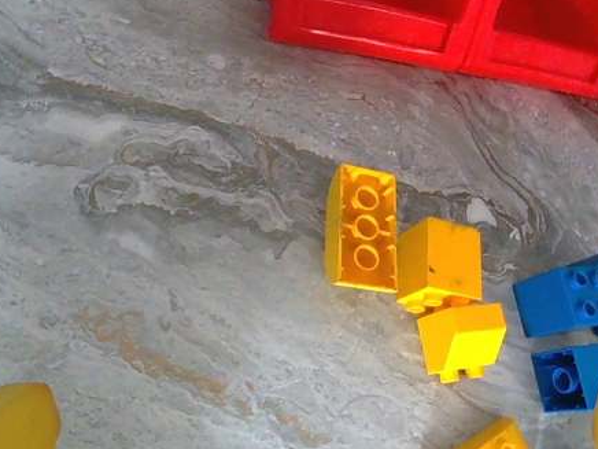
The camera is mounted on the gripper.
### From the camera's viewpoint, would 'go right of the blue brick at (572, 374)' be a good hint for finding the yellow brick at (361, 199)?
No

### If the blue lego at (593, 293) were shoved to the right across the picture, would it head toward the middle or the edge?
The edge

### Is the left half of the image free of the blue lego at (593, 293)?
Yes

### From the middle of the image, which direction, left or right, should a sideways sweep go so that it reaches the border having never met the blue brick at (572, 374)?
Left

